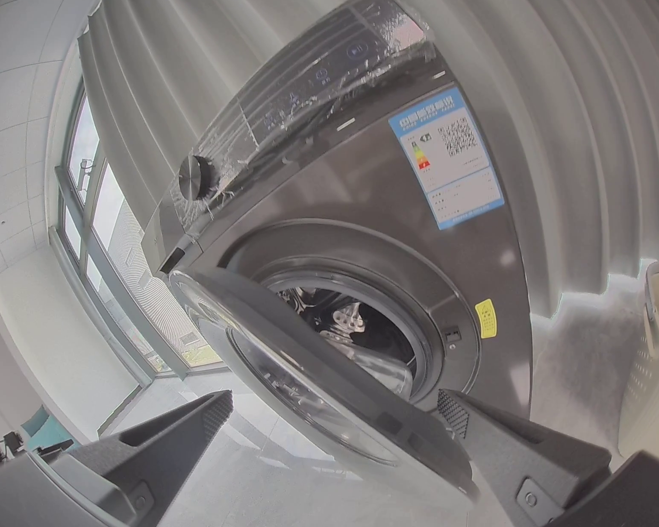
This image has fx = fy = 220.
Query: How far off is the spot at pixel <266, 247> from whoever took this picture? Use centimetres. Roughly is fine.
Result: 28
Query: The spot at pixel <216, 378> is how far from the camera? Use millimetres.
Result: 1611
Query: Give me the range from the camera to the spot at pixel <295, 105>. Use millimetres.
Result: 182
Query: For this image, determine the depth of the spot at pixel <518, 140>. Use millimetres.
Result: 139
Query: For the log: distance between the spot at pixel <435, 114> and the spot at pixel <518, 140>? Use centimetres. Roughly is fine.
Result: 8
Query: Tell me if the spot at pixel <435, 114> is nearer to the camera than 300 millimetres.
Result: yes
